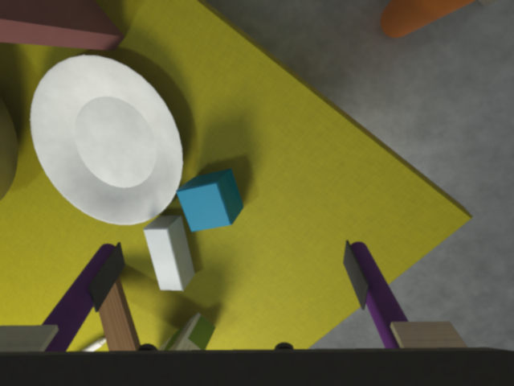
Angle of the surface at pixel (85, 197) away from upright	62°
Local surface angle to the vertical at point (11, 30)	0°
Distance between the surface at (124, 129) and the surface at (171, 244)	13.3 cm
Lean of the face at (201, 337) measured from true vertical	0°
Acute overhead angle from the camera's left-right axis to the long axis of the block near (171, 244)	82°
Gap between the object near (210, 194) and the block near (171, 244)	3.2 cm
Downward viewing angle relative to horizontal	65°
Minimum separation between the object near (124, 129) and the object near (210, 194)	0.6 cm
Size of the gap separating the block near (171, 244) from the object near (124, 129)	0.4 cm
